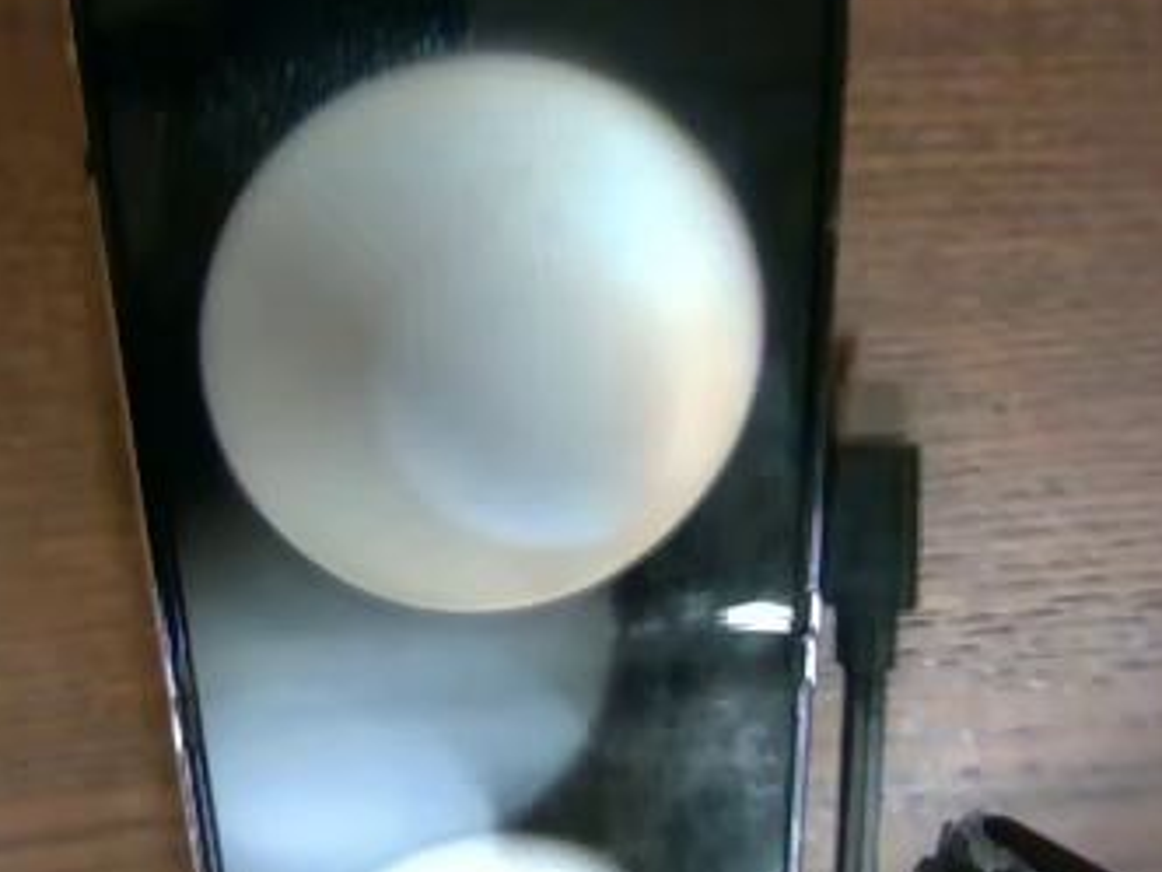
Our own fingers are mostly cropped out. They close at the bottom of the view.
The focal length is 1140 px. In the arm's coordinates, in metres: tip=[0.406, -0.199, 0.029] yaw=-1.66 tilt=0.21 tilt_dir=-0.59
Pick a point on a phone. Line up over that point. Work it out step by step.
Phone: at (502, 779)
Spot straight below the gripper: (380, 685)
Error right in the image ≈ 0.014 m
Error up in the image ≈ -0.012 m
Image right, in the arm's axes = (cos(yaw), sin(yaw)) = (cos(-1.66), sin(-1.66)) = (-0.089, -0.996)
Image up, in the arm's axes = (-sin(yaw), cos(yaw)) = (0.996, -0.089)
Move = error right · image right + error up · image up = 0.014 · (-0.089, -0.996) + (-0.012) · (0.996, -0.089) = (-0.013, -0.013) m
New position = tip + move = (0.406, -0.199) + (-0.013, -0.013) = (0.393, -0.212) m
Length of the move = √((-0.013)² + (-0.013)²) = 0.018 m
Already lined up (within 0.02 m)? 0.018 < 0.02, so yes
